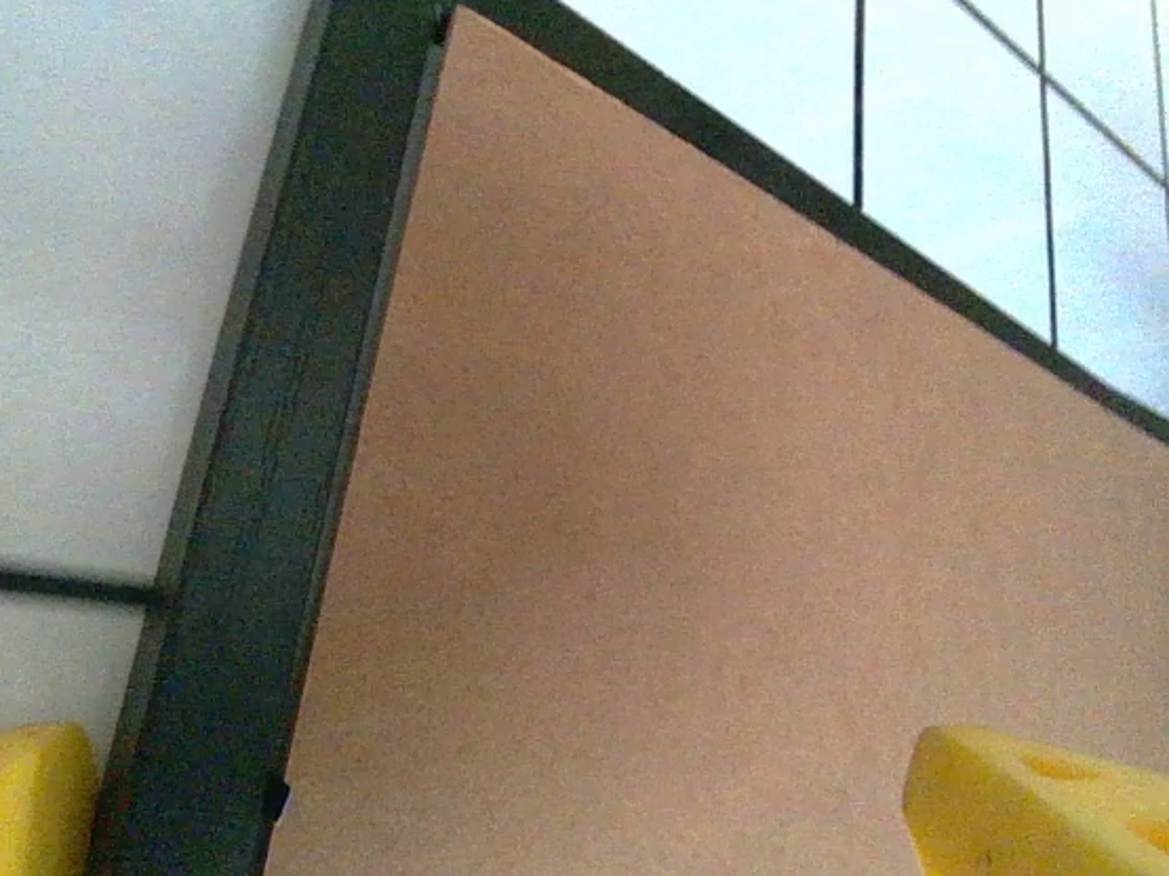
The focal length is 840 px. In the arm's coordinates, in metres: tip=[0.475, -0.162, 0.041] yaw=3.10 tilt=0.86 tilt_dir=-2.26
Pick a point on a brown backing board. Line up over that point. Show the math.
Brown backing board: pixel (706, 542)
Going straight down, the gripper lands at: (420, 745)
Error right in the image ≈ 0.055 m
Error up in the image ≈ 0.029 m
Image right, in the arm's axes = (cos(yaw), sin(yaw)) = (cos(3.10), sin(3.10)) = (-0.999, 0.042)
Image up, in the arm's axes = (-sin(yaw), cos(yaw)) = (-0.042, -0.999)
Move = error right × image right + error up × image up = 0.055 × (-0.999, 0.042) + 0.029 × (-0.042, -0.999) = (-0.056, -0.027) m
Target = tip + move = (0.475, -0.162) + (-0.056, -0.027) = (0.419, -0.189) m
Distance to move = √((-0.056)² + (-0.027)²) = 0.062 m
Lined up before moving (within 0.02 m)? 0.062 ≥ 0.02, so no
